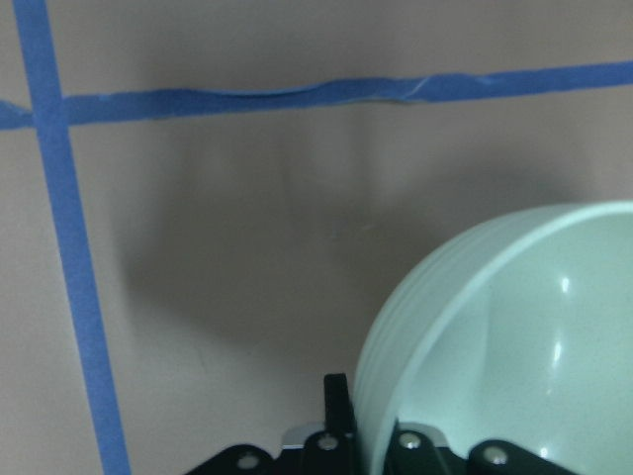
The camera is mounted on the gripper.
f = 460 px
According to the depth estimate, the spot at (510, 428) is 18.0 cm from the camera.
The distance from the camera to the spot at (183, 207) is 17.1 cm.
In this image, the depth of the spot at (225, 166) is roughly 17.1 cm.
